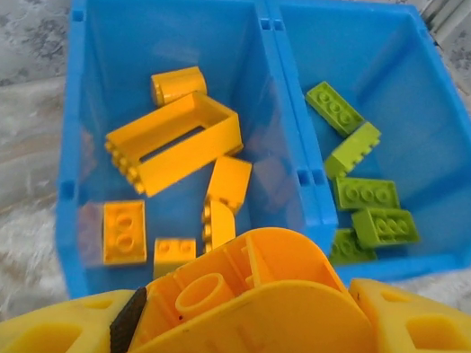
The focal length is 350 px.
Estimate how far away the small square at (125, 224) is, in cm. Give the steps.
Actual size ≈ 4.9 cm
Opposite edges: (125, 202), (125, 263)
Size in the image = 263 - 202 = 61 px
Distance = focal length · actual size / size in the image = 350 · 4.9 / 61 = 28.1 cm
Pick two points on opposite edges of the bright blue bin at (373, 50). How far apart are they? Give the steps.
Actual size ≈ 24.3 cm
Opposite edges: (359, 2), (433, 272)
Size in the image = √((433 - 359)² + (272 - 2)²) = 280 px
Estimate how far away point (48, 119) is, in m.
0.334
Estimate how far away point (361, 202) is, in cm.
34.3
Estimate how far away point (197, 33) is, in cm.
31.1
